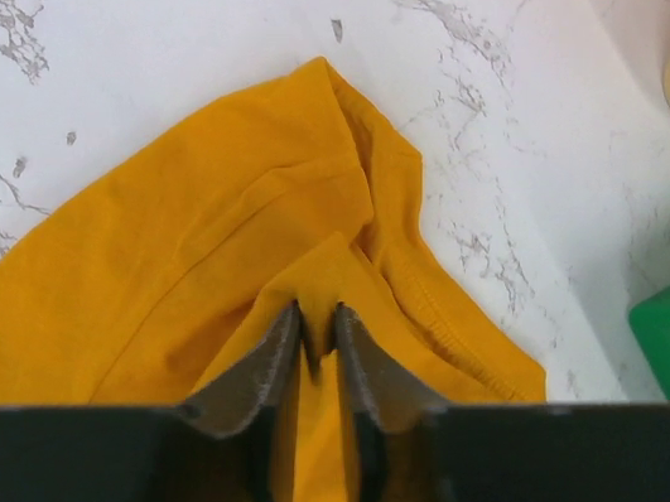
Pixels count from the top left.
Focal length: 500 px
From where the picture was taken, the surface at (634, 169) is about 0.274 m away.
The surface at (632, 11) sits 0.283 m from the camera.
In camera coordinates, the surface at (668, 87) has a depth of 0.277 m.
